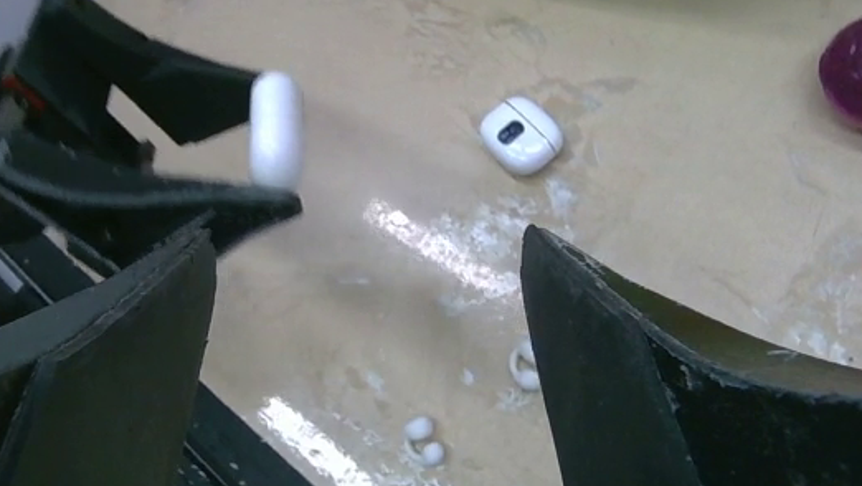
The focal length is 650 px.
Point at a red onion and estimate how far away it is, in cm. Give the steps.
Location: (851, 66)
Endpoints: (852, 23), (852, 124)
Size in pixels = 124 - 23 = 101 px
Physical size ≈ 5.8 cm
Distance = focal length × physical size / size in pixels = 650 × 5.8 / 101 = 37.3 cm
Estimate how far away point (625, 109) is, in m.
0.44
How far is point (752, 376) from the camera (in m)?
0.06
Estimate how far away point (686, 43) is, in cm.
44.3
